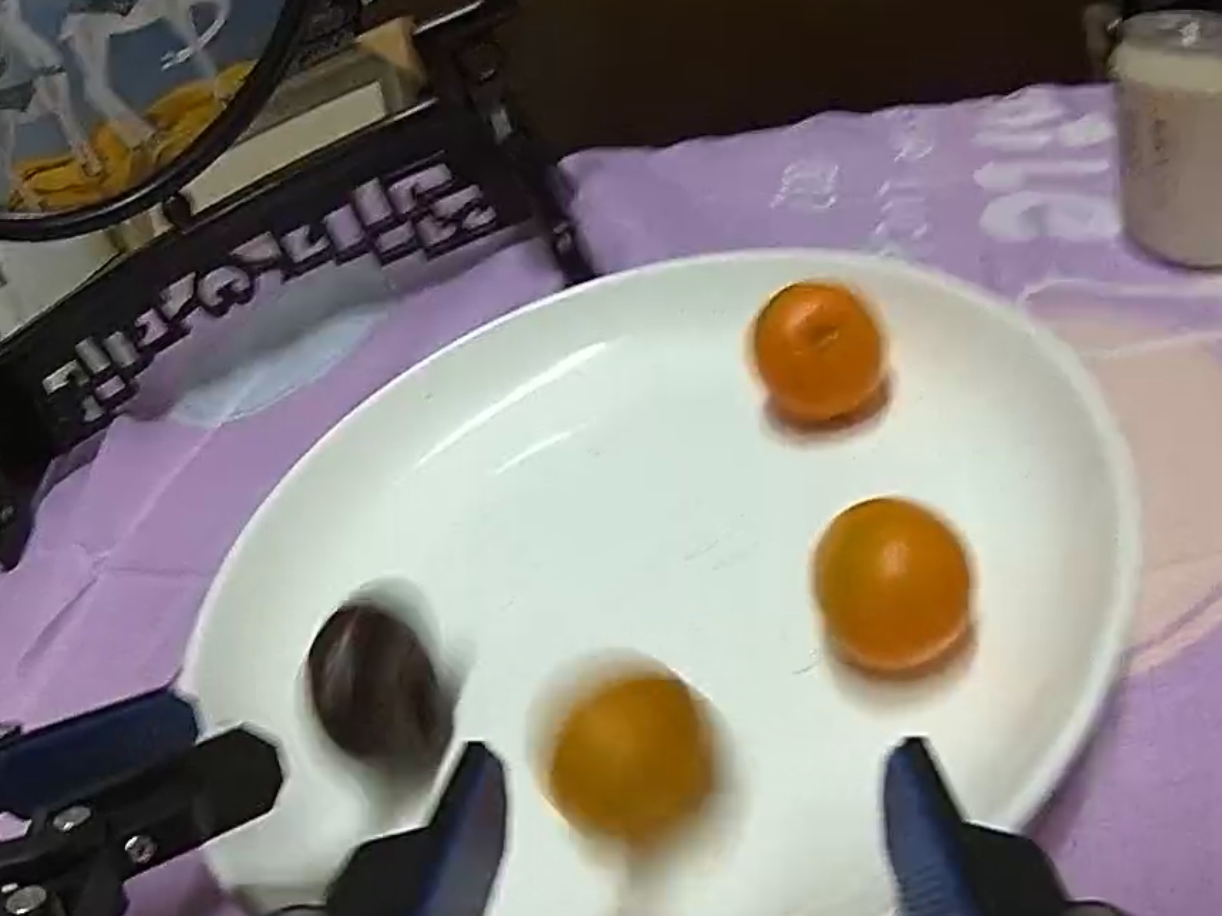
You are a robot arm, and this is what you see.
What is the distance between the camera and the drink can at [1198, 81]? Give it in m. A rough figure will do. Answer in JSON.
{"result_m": 0.24}

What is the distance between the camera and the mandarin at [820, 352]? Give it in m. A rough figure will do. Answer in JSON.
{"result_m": 0.24}

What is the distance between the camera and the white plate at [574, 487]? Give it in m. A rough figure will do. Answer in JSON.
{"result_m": 0.27}

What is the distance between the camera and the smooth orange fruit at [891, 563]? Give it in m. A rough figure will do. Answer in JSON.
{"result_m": 0.18}

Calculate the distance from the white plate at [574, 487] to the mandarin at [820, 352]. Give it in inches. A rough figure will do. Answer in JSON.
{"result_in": 3}

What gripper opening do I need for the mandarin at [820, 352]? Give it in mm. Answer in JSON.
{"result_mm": 38}

